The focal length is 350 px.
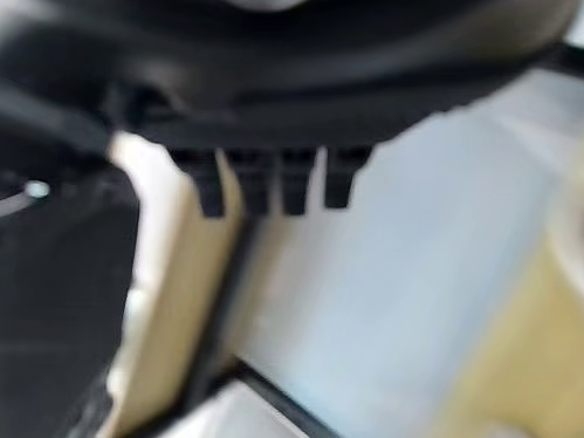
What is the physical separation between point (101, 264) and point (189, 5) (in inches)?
2.37

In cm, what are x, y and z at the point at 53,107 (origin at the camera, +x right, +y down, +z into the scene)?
(-4.4, -2.0, 6.4)

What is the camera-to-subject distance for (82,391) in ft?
0.300

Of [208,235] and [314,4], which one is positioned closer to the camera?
[314,4]

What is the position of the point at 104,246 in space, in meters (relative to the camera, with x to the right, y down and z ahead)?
(-0.043, 0.006, 0.081)

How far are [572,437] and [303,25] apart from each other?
15.06 inches

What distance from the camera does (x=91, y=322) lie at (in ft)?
0.279

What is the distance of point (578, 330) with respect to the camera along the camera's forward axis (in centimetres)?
34.0

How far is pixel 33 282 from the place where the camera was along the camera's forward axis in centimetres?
7.0

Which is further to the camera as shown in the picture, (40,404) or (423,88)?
(40,404)

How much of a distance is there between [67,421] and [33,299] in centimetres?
4.2

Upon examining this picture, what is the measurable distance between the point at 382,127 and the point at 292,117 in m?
0.018

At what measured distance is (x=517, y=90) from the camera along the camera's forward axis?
385 millimetres

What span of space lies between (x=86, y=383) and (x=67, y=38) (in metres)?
0.083

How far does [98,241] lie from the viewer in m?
0.079

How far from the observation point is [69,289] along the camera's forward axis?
0.077 m

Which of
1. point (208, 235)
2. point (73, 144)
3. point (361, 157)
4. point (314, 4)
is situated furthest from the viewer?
point (208, 235)

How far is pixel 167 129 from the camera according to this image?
0.220ft

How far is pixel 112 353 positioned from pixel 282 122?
0.077 metres

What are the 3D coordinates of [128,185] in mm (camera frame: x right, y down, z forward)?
(-38, -8, 81)

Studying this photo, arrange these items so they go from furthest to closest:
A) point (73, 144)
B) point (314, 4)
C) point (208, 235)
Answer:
point (208, 235)
point (73, 144)
point (314, 4)

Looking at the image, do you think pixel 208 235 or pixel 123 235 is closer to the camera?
pixel 123 235

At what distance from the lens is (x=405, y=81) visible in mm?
56
